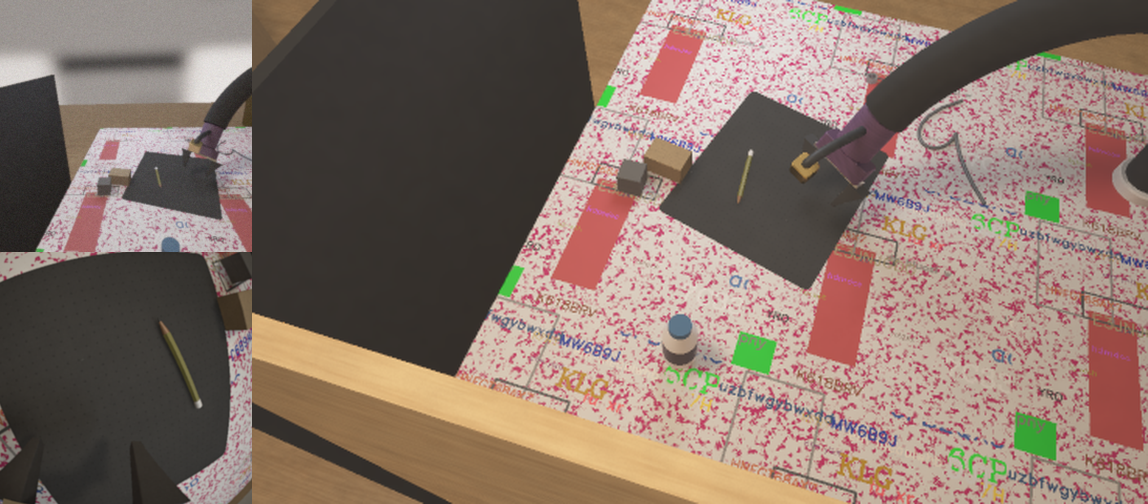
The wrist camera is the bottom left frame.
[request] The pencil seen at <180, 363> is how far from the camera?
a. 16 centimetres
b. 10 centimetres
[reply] a.
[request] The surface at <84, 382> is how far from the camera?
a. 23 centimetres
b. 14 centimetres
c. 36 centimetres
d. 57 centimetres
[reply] b.
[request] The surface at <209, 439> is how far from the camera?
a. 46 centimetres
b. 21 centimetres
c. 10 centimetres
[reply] b.
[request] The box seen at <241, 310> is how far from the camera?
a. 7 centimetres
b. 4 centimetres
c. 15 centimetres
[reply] c.
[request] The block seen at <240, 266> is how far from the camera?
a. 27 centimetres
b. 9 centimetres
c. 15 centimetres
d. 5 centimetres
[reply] c.
